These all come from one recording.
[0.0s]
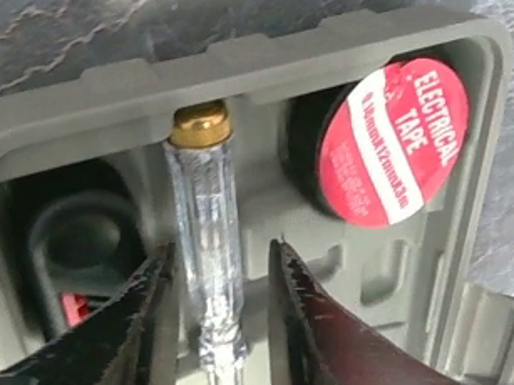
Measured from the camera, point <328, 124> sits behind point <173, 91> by 2.5 cm.
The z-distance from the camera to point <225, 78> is 11.7 cm.
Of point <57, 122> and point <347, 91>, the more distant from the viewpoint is point <347, 91>.
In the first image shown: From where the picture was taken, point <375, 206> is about 15.4 cm away.
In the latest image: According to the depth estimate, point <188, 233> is 14.2 cm from the camera.
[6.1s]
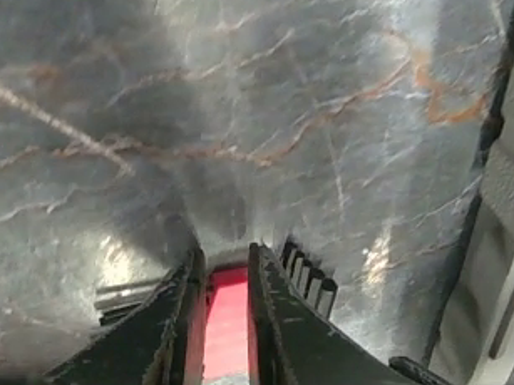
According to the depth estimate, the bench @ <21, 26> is 9.7 cm from the camera.
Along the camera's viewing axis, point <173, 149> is 12.5 cm out.
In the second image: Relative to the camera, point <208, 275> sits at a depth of 15.5 cm.
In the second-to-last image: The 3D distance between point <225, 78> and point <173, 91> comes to 1.0 cm.
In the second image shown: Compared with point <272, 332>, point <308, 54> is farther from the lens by 2.7 cm.
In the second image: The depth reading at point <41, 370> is 15.5 cm.
